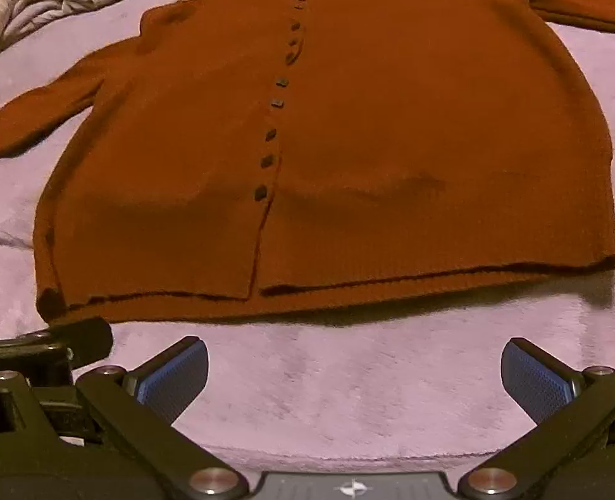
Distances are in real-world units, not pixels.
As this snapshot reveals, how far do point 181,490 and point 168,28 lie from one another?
625 mm

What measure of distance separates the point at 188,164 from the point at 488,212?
230mm

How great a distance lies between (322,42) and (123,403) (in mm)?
415

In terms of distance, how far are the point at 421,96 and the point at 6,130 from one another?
0.544 m

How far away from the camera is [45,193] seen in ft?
1.340

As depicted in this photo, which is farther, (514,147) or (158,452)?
(514,147)

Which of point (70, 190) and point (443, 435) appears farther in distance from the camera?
point (70, 190)

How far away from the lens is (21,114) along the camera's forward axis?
1.819 feet

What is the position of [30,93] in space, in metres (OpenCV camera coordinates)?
(-0.411, -0.221, 0.584)

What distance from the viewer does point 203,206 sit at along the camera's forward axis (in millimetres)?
327

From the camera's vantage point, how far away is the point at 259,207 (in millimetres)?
314

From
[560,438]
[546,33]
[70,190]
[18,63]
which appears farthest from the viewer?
[18,63]

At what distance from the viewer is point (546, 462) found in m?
0.057

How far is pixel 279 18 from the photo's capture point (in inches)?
18.84

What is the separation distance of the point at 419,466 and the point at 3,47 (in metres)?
1.168

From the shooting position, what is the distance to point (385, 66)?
372 mm

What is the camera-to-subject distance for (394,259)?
271mm

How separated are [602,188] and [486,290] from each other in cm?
8.8

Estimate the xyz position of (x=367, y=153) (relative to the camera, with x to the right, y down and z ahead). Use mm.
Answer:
(40, -65, 313)

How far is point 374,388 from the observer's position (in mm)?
249

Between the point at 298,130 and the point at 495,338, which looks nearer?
the point at 495,338

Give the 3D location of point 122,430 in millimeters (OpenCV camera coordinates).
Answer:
(-31, 30, 70)

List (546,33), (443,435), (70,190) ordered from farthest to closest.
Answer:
(70,190), (546,33), (443,435)
